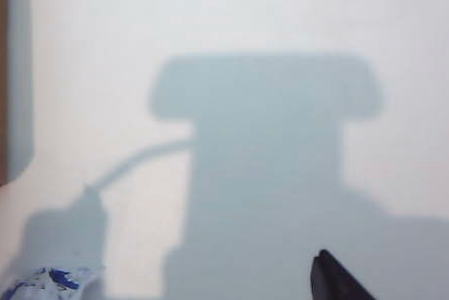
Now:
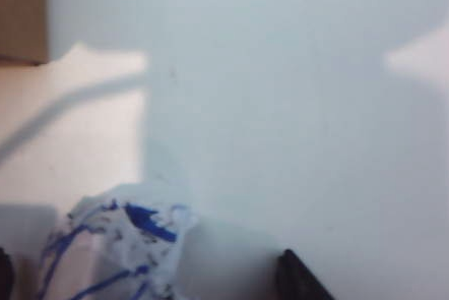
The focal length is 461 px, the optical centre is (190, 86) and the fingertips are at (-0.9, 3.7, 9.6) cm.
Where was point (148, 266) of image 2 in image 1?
out of view
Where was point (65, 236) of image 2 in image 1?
[11, 291]
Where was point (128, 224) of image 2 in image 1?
[50, 280]
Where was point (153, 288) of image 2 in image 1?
out of view
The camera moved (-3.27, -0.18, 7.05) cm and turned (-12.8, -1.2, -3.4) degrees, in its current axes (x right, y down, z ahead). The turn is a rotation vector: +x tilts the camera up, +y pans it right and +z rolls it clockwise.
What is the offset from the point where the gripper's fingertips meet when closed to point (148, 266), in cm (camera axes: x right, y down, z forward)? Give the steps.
In image 1: out of view, so can't triangulate
Depth by eye ~ 8.3 cm
Right of the camera = (x - centre x) * depth / focal length = (148 - 190) * 8.3 / 461 = -0.8 cm
Down from the camera = (y - centre y) * depth / focal length = (266 - 86) * 8.3 / 461 = 3.2 cm
Offset = (right, down, depth) - fingertips = (-0.8, 3.2, 8.3) - (-0.9, 3.7, 9.6) = (0.1, -0.5, -1.3) cm
Between the fingers? maybe
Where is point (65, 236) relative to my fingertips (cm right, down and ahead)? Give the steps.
In image 1: (11, 291)
Lens distortion: small
Without the rotation = (11, 291) rotated by (12.8, 1.2, 3.4) degrees = (25, 166)
Parallax in y = 166 - 236 = -70 px
Pixels from centre = 166 - 86 = 80 px
Depth = (focal length * move down - pixels from centre * move ahead) / parallax = (461 * (-0.18) - 80 * 7.05) / (-70) = (-82.98 - 564) / (-70) = -646.98 / (-70) = 9.2 cm
Right of the camera = (x - centre x) * depth / focal length = (65 - 190) * 9.2 / 461 = -2.5 cm
Down from the camera = (y - centre y) * depth / focal length = (236 - 86) * 9.2 / 461 = 3.0 cm
Offset = (right, down, depth) - fingertips = (-2.5, 3.0, 9.2) - (-0.9, 3.7, 9.6) = (-1.6, -0.7, -0.4) cm
Between the fingers? yes
